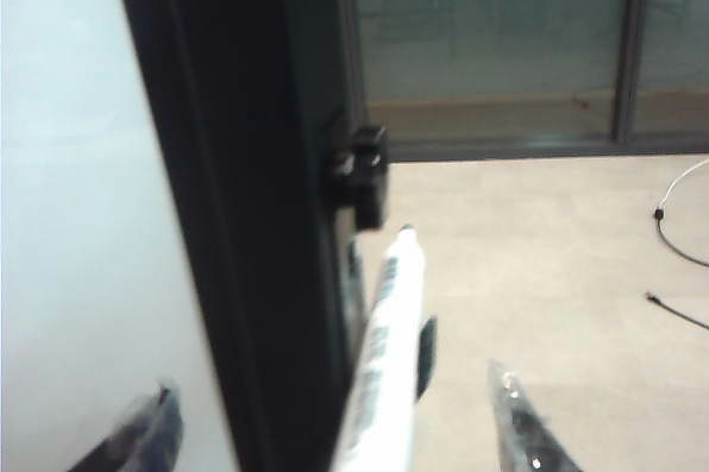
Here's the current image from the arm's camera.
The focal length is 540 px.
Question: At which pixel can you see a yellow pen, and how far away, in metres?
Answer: The camera can't see the yellow pen from here.

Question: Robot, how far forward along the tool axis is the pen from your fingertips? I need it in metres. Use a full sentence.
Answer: Counting only the direction the gripper points, the pen is ahead of the jaw tips by 0.032 metres.

